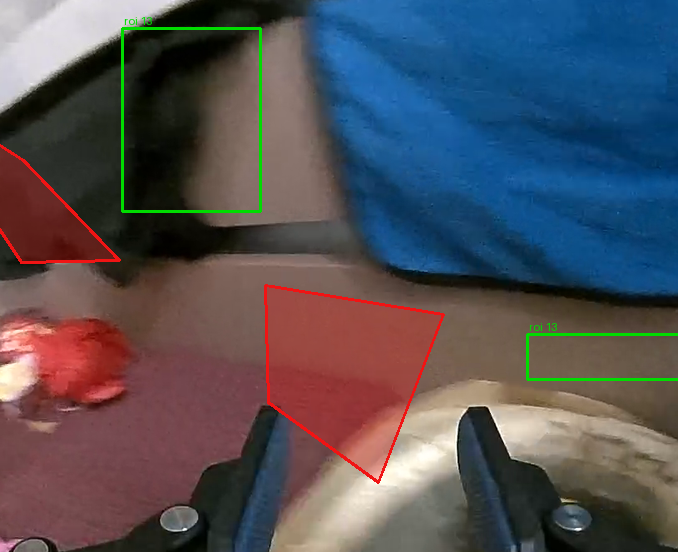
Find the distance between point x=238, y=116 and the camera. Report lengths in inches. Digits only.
12.5
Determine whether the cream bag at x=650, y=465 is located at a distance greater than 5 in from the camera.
Yes
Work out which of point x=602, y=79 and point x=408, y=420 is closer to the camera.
point x=602, y=79
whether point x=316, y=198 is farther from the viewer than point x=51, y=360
No
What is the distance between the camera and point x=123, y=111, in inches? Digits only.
11.1
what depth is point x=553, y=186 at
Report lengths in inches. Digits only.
9.0
